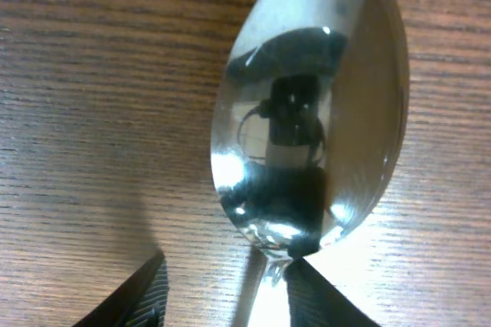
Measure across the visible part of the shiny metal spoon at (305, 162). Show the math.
Physical span: about 4.5 cm
Endpoints: (211, 162), (395, 162)
Span in pixels = 395 - 211 = 184 px
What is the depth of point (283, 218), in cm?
7.2
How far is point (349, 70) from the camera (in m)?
0.063
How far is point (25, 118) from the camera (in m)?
0.073
